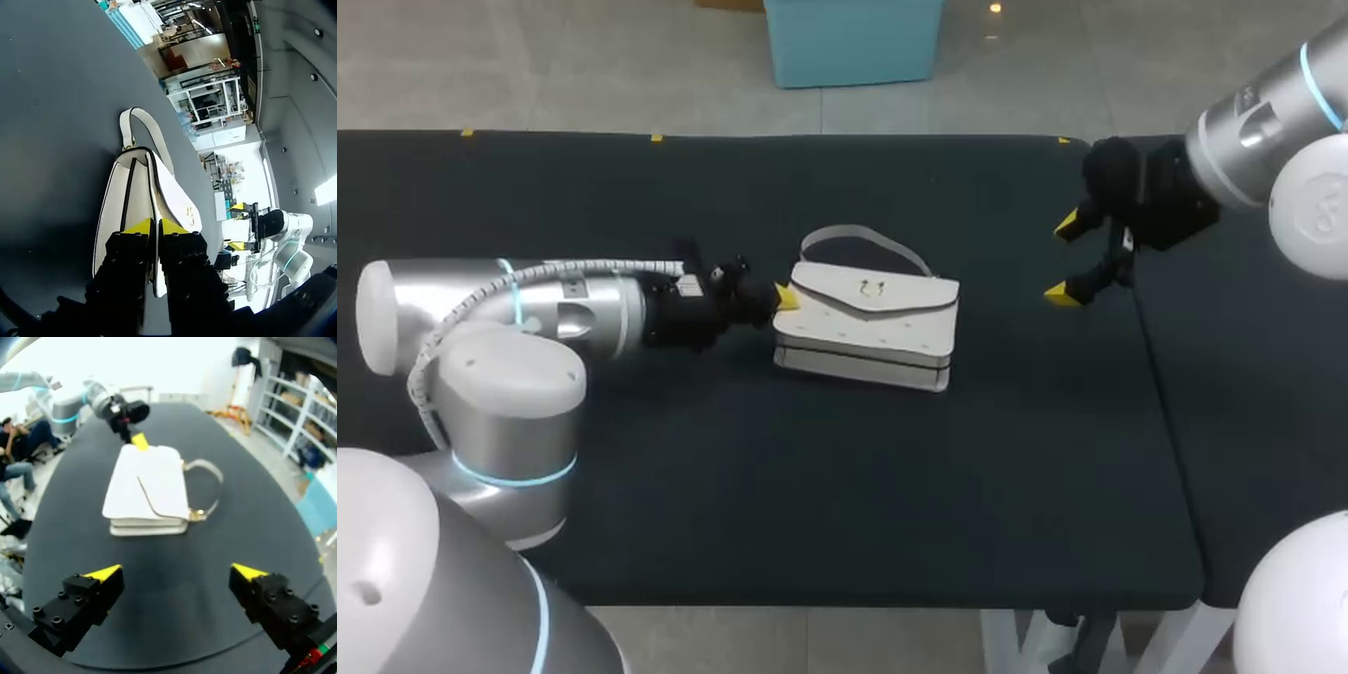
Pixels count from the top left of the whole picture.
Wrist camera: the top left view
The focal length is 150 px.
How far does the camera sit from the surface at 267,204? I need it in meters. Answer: It's roughly 4.794 m from the lens.
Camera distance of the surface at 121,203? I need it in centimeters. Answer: About 13.9 cm from the camera.
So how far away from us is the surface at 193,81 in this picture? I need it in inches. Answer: Estimated at 121.0 in.
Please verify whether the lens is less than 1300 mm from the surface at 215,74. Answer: Nope.
